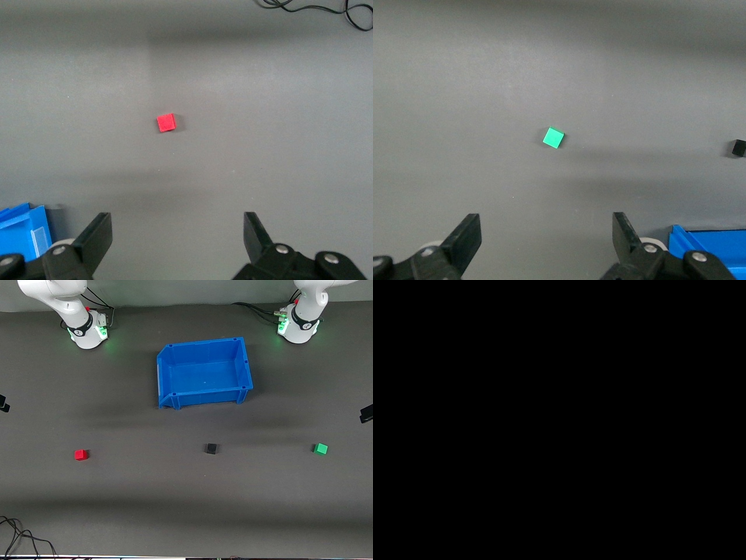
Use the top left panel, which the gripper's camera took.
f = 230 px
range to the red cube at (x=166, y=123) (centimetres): 55
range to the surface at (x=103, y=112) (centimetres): 57
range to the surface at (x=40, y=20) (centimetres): 54
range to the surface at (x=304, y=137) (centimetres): 56
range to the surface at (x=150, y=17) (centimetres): 53
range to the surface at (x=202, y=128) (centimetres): 57
